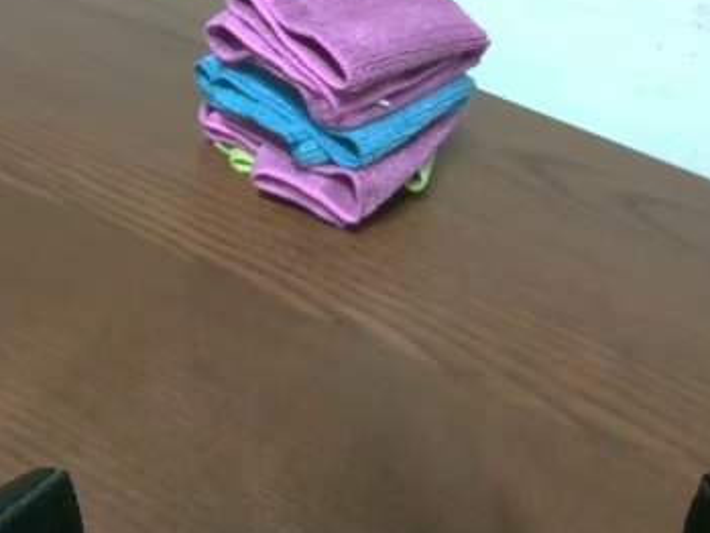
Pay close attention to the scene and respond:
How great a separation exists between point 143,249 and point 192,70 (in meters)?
0.214

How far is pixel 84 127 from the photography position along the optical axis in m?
0.420

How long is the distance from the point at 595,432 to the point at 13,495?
29.1 centimetres

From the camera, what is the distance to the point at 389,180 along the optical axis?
383 mm

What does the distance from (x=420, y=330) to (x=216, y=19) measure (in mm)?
198

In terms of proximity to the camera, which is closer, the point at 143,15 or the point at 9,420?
the point at 9,420

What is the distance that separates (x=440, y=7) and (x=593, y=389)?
0.244 meters

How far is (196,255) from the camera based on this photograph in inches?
13.93

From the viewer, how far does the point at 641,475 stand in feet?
0.999

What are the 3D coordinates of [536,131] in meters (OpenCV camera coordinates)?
(0.156, -0.116, 0.564)

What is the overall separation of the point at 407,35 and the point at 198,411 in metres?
0.229

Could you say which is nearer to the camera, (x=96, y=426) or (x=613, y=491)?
(x=96, y=426)

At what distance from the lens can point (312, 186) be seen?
376mm

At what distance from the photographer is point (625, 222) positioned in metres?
0.482

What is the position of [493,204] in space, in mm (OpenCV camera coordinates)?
(97, -43, 458)

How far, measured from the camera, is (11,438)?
10.01 inches

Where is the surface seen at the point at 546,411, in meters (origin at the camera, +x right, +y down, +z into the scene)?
(0.094, 0.072, 0.322)

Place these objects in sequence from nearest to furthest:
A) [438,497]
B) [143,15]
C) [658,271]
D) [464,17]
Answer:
[438,497], [464,17], [658,271], [143,15]

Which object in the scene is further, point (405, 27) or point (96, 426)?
point (405, 27)

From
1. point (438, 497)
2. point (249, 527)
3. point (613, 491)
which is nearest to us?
point (249, 527)

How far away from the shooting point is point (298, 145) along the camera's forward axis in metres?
0.359

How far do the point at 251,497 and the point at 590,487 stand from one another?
0.152m

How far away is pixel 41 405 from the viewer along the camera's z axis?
267mm
